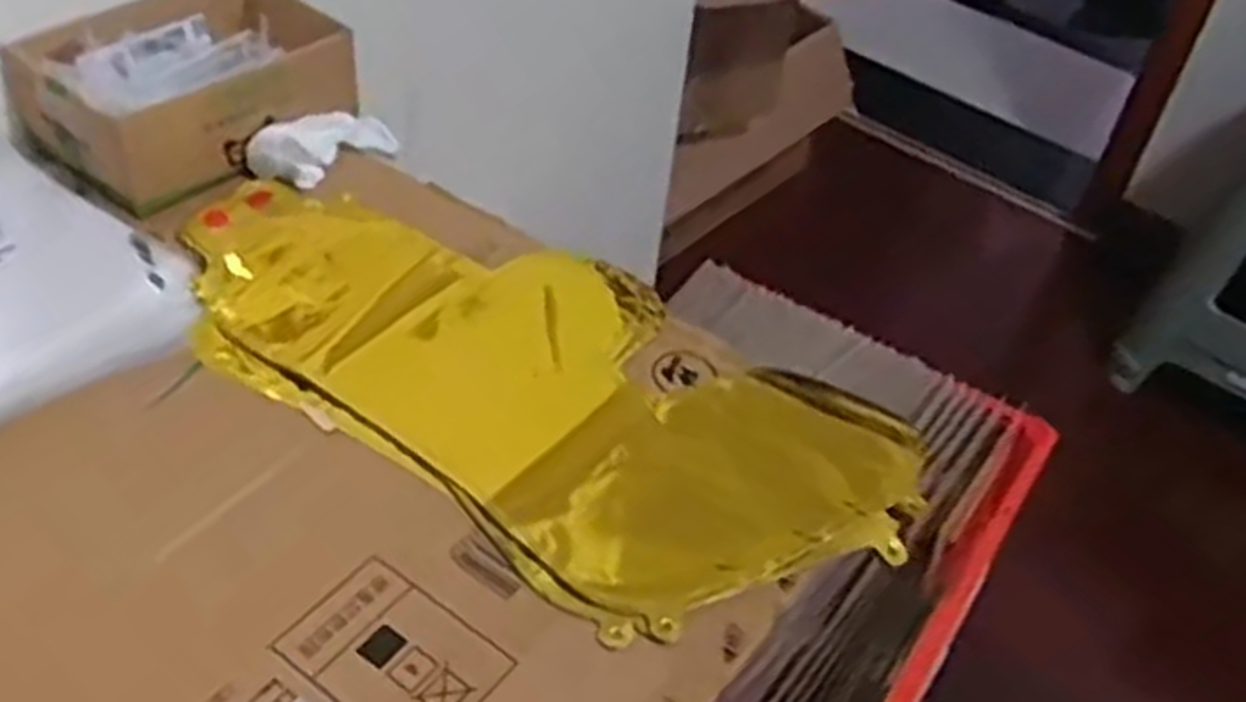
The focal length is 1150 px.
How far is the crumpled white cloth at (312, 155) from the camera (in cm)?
76.8
